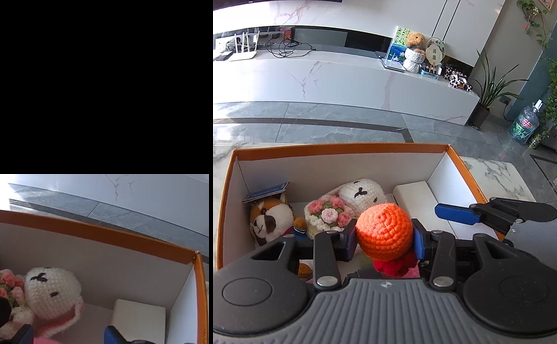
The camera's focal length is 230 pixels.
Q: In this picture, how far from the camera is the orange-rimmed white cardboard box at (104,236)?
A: 213 millimetres.
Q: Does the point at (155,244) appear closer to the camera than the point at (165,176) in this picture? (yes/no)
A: yes
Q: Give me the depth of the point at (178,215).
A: 1234 millimetres.
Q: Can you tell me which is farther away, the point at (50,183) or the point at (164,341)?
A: Probably the point at (50,183).
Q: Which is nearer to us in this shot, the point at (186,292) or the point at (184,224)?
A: The point at (186,292) is nearer.
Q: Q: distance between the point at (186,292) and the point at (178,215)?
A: 1110 millimetres or so.
